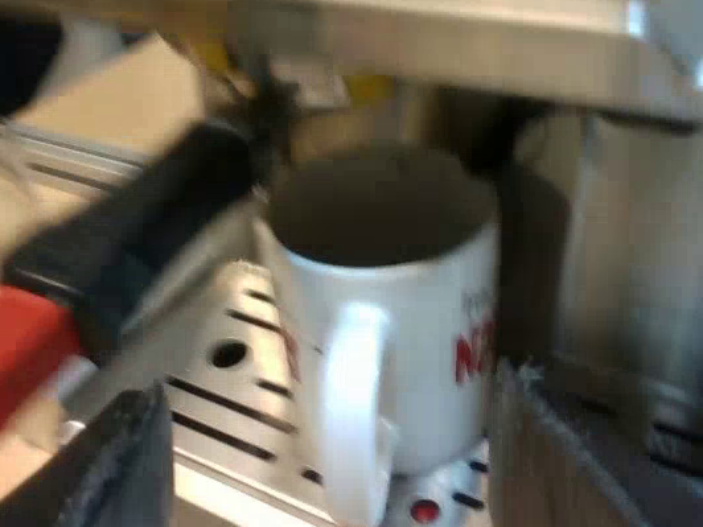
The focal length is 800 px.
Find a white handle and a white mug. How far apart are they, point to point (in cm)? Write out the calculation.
White handle: pixel (357, 439), depth: about 24.1 cm
White mug: pixel (378, 238), depth: about 31.3 cm
Offset in the image plane: about 6.3 cm
Depth offset = 31.3 - 24.1 = 7.2 cm
Total distance = sqrt(offset in the image plane^2 + depth offset^2) = sqrt(6.3^2 + 7.2^2) = 9.6 cm
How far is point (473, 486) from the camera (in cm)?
32.3
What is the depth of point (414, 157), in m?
0.303
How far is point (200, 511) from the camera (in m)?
0.334
